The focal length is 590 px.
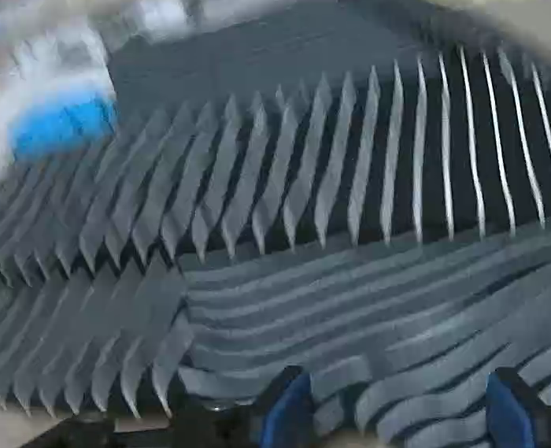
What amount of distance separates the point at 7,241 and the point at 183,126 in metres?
0.107

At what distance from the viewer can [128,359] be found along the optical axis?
190 mm

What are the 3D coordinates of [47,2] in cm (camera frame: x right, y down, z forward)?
(-33.2, -30.4, 74.1)

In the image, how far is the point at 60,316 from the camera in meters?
0.216

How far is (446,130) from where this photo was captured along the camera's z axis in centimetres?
25.1

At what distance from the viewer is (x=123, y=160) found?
0.283 m

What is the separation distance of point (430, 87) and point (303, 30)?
145 millimetres

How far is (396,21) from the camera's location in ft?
1.226

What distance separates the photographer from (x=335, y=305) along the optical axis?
0.630 ft

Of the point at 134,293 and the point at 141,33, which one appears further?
the point at 141,33

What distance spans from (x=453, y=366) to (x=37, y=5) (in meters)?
0.795

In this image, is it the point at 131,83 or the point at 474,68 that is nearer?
the point at 474,68

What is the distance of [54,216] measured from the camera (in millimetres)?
260

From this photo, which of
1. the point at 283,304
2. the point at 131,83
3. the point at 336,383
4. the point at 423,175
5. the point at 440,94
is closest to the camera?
the point at 336,383

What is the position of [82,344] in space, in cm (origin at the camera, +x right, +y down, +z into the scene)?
(-7.1, 4.2, 20.2)

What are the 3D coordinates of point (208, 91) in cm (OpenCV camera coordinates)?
(-4.1, -7.7, 34.1)

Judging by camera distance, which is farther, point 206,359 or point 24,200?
point 24,200

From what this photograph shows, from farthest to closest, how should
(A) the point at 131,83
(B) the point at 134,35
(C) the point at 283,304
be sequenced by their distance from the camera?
(B) the point at 134,35, (A) the point at 131,83, (C) the point at 283,304

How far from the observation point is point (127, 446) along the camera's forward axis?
0.309 feet

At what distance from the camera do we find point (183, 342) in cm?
19.1

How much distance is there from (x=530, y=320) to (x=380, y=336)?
48 mm

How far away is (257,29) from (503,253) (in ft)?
0.941
